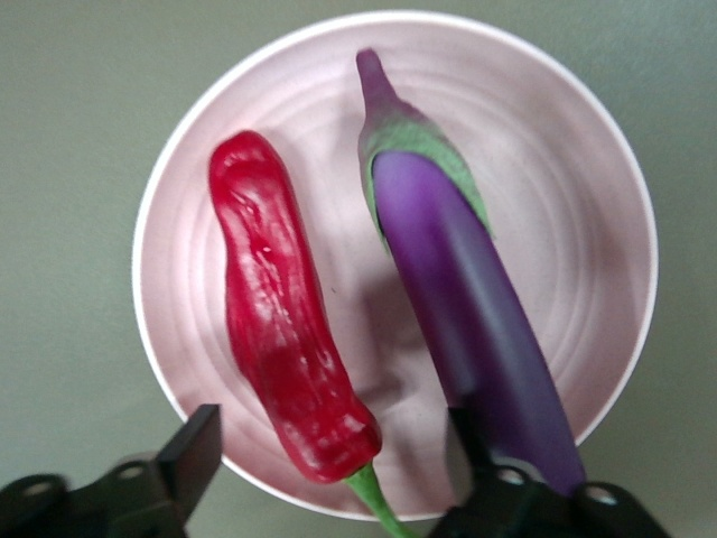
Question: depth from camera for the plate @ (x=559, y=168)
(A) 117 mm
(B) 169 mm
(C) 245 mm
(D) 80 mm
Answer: B

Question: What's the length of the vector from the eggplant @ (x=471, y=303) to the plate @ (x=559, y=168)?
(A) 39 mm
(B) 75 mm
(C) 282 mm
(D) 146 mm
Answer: B

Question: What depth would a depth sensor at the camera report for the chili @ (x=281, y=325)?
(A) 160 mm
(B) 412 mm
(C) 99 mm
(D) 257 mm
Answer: A

